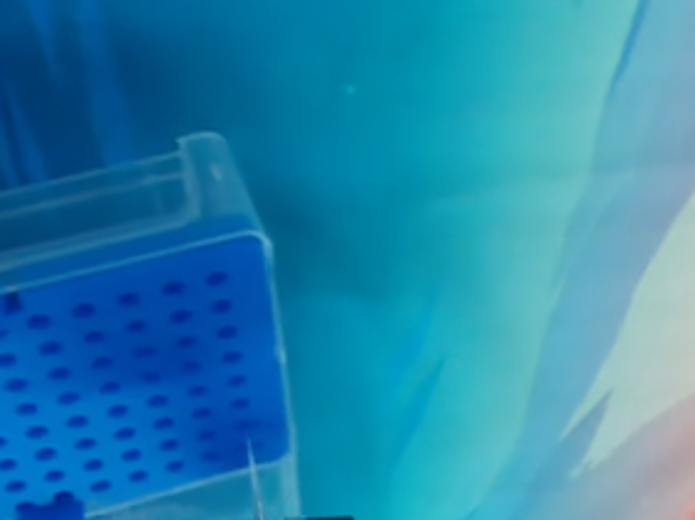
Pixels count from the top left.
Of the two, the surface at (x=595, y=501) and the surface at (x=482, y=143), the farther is the surface at (x=595, y=501).
